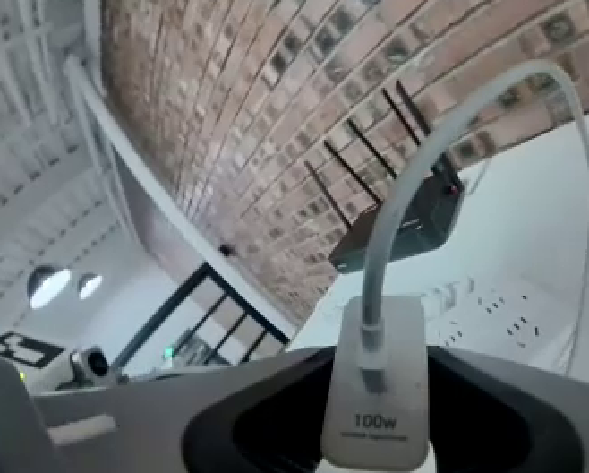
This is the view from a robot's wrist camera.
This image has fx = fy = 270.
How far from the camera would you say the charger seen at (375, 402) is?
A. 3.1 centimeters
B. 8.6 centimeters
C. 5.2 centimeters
B
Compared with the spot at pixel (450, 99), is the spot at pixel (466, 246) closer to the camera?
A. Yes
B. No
A
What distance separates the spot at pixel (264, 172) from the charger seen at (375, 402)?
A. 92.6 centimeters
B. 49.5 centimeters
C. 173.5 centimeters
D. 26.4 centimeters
A
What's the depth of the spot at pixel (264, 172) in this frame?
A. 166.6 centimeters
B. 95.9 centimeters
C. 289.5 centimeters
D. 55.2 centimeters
B
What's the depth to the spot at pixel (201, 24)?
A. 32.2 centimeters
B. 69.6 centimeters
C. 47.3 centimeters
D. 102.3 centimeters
B
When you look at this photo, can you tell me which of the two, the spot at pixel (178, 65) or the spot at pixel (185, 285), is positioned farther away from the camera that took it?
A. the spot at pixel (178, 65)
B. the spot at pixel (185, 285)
B
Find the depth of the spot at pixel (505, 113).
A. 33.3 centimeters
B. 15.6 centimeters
A
